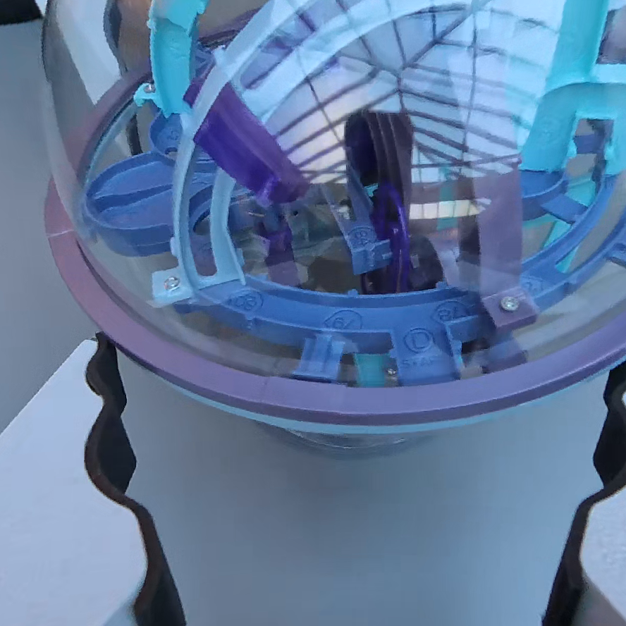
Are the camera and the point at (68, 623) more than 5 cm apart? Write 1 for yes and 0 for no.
1

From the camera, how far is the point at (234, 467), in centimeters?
~19.9 cm.

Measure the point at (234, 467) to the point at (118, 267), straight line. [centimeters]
~10.1 cm.

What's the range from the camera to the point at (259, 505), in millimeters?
~191 mm.

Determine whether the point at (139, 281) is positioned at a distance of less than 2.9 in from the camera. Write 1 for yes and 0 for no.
0

